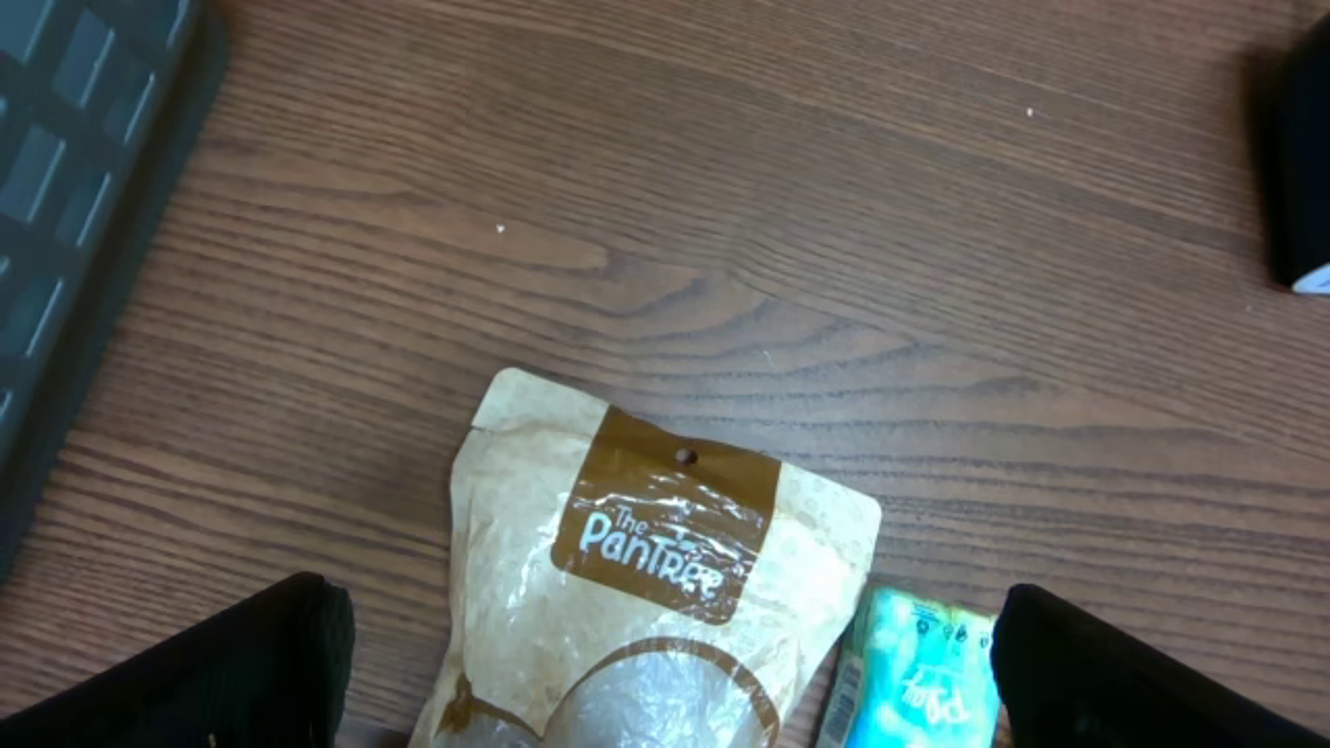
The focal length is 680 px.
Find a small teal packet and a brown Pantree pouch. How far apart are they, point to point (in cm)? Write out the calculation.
Small teal packet: pixel (917, 699), depth: about 22.9 cm
Brown Pantree pouch: pixel (661, 557), depth: about 22.9 cm
Gap in the image plane: about 10.0 cm
Depth gap = 22.9 - 22.9 = 0.0 cm
Straight-line distance = sqrt(gap in the image plane^2 + depth gap^2) = sqrt(10.0^2 + 0.0^2) = 10.0 cm
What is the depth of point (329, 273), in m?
0.26
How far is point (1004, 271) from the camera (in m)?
0.29
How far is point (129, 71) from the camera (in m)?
0.21
